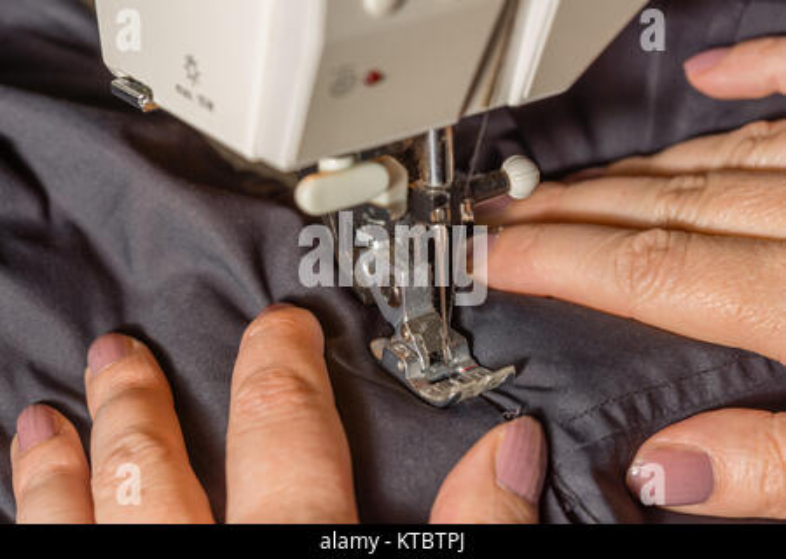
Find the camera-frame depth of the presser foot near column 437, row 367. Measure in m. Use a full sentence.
The presser foot near column 437, row 367 is at a depth of 0.215 meters.
